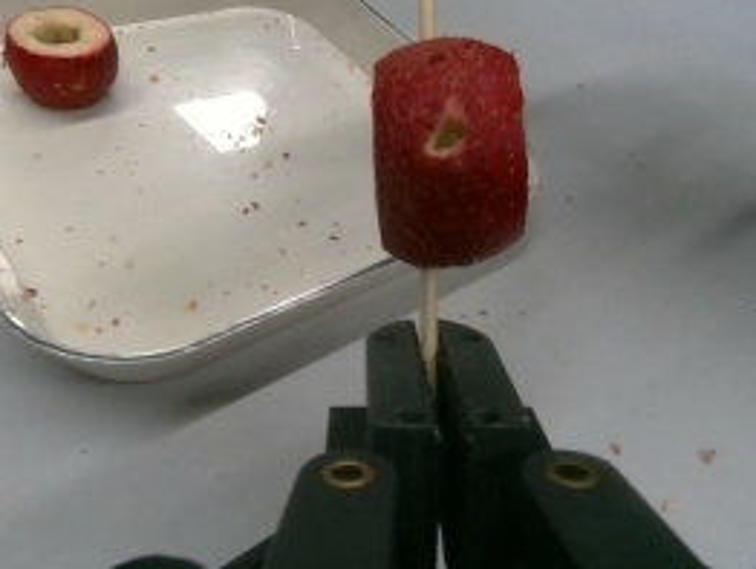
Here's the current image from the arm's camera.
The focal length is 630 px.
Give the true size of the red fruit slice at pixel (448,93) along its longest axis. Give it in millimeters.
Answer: ~28 millimeters
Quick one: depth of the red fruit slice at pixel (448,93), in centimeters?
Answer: ~7.4 centimeters
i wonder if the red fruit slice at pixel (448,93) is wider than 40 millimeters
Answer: no
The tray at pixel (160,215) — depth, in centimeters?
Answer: ~16.3 centimeters
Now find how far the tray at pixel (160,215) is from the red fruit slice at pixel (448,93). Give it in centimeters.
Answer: ~10.9 centimeters
